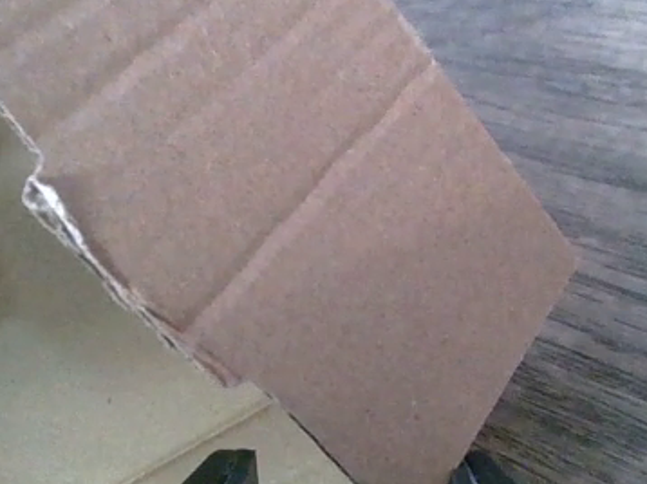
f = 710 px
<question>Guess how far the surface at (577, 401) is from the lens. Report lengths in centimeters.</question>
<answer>11.7 centimeters</answer>
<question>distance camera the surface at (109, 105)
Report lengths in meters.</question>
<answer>0.067 meters</answer>
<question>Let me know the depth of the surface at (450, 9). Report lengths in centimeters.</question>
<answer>15.4 centimeters</answer>
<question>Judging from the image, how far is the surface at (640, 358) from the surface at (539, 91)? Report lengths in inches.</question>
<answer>2.1 inches</answer>
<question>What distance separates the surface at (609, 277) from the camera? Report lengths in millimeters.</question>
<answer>119 millimeters</answer>
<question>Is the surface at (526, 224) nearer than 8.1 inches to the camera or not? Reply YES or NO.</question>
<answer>YES</answer>
